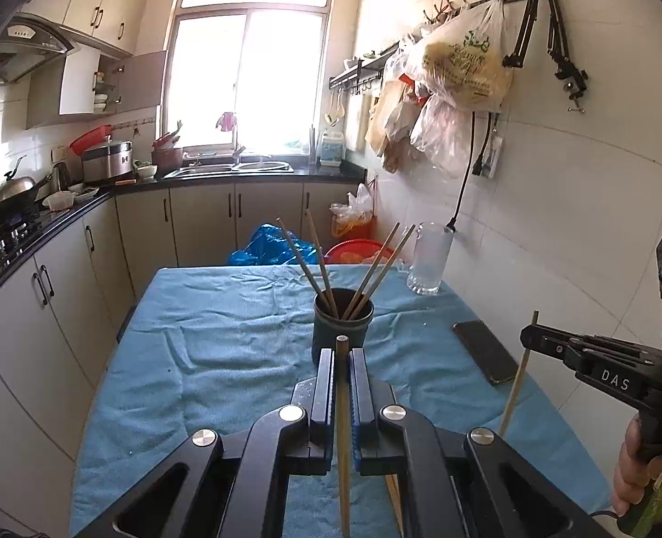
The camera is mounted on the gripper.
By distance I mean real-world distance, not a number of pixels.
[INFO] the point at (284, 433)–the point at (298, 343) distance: 0.392 metres
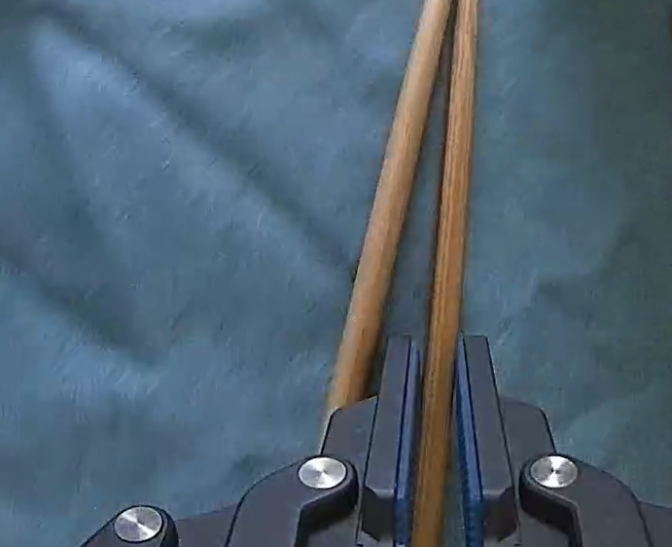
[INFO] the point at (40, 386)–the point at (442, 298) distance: 0.092 metres
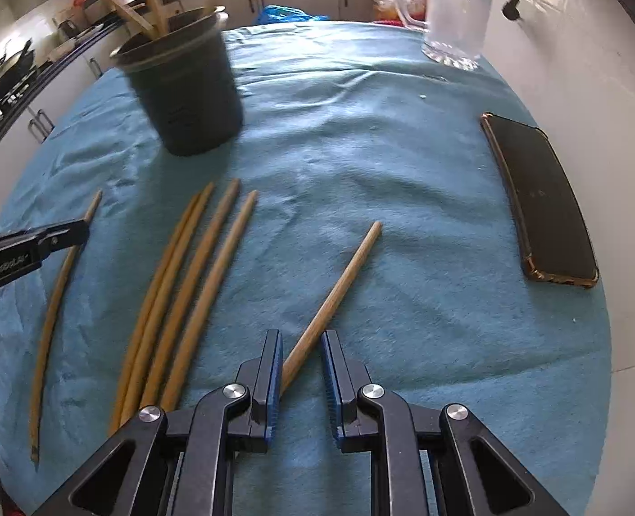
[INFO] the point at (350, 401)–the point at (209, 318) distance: 0.092 metres
